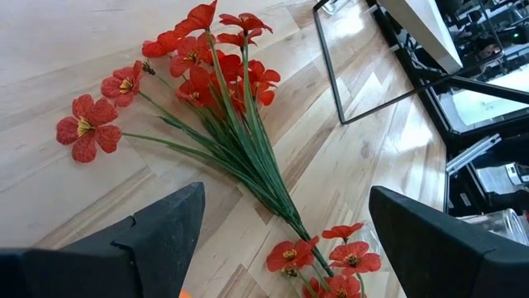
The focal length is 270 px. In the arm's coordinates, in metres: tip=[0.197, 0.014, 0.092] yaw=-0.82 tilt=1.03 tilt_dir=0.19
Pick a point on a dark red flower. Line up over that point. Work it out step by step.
Dark red flower: pixel (83, 129)
Spot straight below the gripper: (179, 232)
Error right in the picture ≈ -0.071 m
Error up in the picture ≈ 0.047 m
Picture right, in the arm's axes = (cos(yaw), sin(yaw)) = (cos(-0.82), sin(-0.82)) = (0.682, -0.731)
Picture up, in the arm's axes = (-sin(yaw), cos(yaw)) = (0.731, 0.682)
Move = error right × picture right + error up × picture up = -0.071 × (0.682, -0.731) + 0.047 × (0.731, 0.682) = (-0.014, 0.084) m
New position = tip + move = (0.197, 0.014) + (-0.014, 0.084) = (0.183, 0.098) m
Distance to move = √((-0.014)² + 0.084²) = 0.085 m
Lined up before moving (within 0.02 m)? 0.085 ≥ 0.02, so no
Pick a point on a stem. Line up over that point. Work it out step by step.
Stem: pixel (306, 281)
Spot straight below the gripper: (179, 232)
Error right in the picture ≈ 0.119 m
Error up in the picture ≈ -0.029 m
Picture right, in the arm's axes = (cos(yaw), sin(yaw)) = (cos(-0.82), sin(-0.82)) = (0.682, -0.731)
Picture up, in the arm's axes = (-sin(yaw), cos(yaw)) = (0.731, 0.682)
Move = error right × picture right + error up × picture up = 0.119 × (0.682, -0.731) + (-0.029) × (0.731, 0.682) = (0.060, -0.107) m
New position = tip + move = (0.197, 0.014) + (0.060, -0.107) = (0.257, -0.093) m
Distance to move = √(0.060² + (-0.107)²) = 0.123 m
Lined up before moving (within 0.02 m)? 0.123 ≥ 0.02, so no
